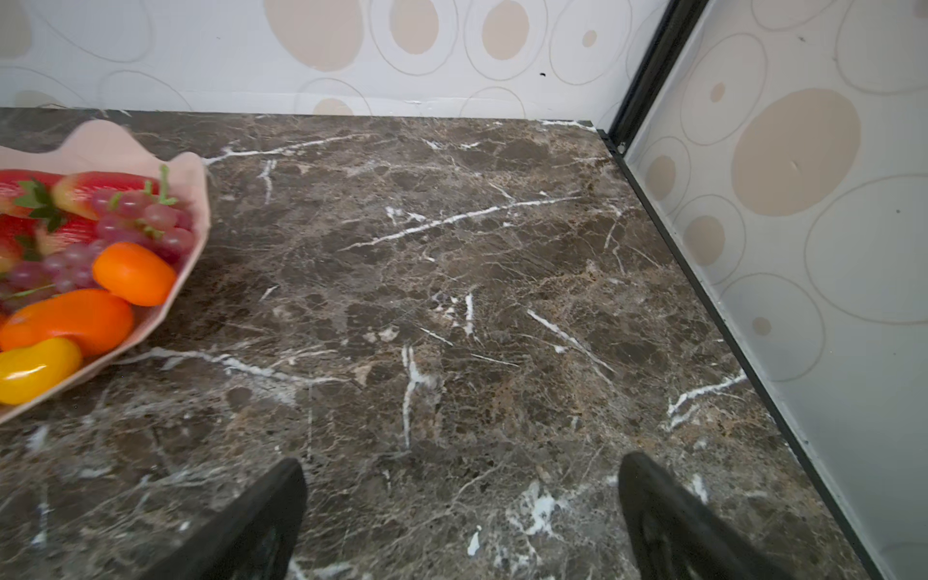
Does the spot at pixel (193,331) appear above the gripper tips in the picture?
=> Yes.
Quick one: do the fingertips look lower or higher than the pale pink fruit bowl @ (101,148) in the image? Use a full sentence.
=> The fingertips are lower in the image.
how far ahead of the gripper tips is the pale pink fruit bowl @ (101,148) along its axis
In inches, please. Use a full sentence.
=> Looking down the gripper's axis, the fingertips are behind the pale pink fruit bowl @ (101,148) by 9.1 in.
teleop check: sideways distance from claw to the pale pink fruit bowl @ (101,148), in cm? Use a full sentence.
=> To be in line with the pale pink fruit bowl @ (101,148), the fingertips should slide 29.9 cm to the left.
